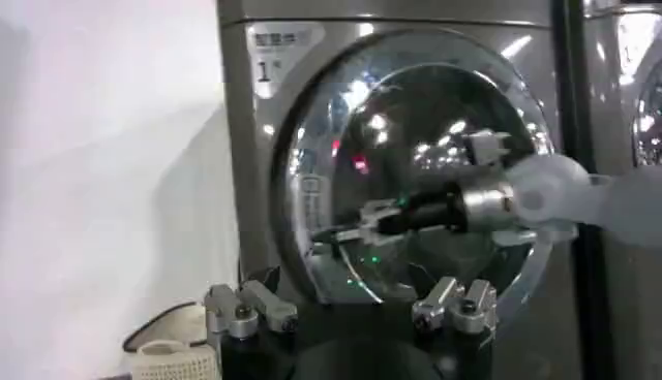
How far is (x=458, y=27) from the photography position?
2.086 ft

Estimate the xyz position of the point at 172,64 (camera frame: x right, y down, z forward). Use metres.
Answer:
(-0.614, -0.500, 1.304)

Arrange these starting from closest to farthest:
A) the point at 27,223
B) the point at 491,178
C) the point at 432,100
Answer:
1. the point at 491,178
2. the point at 432,100
3. the point at 27,223

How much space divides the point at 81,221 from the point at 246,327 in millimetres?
1362

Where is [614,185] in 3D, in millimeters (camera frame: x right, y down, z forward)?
(324, -10, 387)

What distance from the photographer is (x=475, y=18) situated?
645 millimetres

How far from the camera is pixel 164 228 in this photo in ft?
4.197

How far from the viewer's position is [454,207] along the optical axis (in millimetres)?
431

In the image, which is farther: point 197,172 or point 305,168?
point 197,172

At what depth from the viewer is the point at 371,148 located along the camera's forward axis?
57.8 cm

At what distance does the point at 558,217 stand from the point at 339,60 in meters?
0.392

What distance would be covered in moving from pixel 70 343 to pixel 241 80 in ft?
3.923

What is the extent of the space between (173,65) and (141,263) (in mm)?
759

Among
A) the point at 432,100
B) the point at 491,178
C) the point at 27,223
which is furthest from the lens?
the point at 27,223

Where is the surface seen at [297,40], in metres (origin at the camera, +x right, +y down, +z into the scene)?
(-0.057, -0.253, 0.559)

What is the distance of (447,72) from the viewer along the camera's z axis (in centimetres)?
59.9

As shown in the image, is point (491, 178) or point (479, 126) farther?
point (479, 126)

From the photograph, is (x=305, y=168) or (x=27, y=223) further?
(x=27, y=223)

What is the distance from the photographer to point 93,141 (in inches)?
48.36

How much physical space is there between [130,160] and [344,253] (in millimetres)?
1076

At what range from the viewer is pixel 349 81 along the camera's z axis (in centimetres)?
54.6

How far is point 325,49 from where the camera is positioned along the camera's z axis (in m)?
0.568

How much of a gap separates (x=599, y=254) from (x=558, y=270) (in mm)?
83
